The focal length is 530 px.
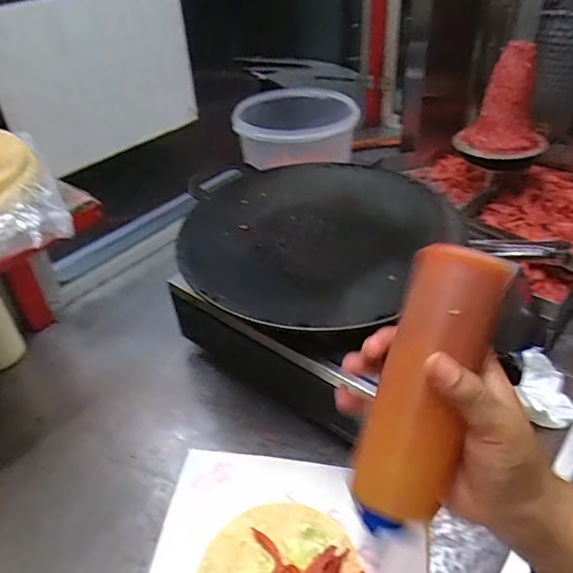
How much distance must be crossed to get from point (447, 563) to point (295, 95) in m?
0.791

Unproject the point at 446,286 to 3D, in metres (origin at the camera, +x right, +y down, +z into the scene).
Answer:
(0.097, 0.000, 0.320)

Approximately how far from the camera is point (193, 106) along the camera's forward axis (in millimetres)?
865

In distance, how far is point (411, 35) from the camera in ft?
3.516

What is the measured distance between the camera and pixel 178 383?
681 millimetres

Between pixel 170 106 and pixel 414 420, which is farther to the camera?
pixel 170 106

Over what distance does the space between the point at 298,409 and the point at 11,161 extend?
396 millimetres

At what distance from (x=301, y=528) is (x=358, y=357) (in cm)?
22.9

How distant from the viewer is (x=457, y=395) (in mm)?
310

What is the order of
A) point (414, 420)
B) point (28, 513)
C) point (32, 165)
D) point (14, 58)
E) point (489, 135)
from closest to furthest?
point (414, 420) < point (32, 165) < point (28, 513) < point (14, 58) < point (489, 135)

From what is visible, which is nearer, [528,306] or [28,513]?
[28,513]

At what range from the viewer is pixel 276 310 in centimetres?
53.3

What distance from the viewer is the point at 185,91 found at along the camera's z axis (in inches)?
33.16

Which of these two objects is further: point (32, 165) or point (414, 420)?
point (32, 165)

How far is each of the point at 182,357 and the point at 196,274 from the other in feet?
0.621

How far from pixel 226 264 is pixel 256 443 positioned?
205mm

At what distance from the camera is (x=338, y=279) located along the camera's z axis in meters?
0.594

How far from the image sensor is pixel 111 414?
0.646 metres

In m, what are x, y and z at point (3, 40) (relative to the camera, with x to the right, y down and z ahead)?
(-0.330, -0.286, 0.611)

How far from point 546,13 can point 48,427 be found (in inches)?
36.96

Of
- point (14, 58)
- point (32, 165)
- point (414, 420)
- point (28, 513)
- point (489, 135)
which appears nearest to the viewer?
point (414, 420)

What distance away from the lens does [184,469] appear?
1.855ft

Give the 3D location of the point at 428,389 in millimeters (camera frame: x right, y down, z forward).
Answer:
(84, 61, 311)
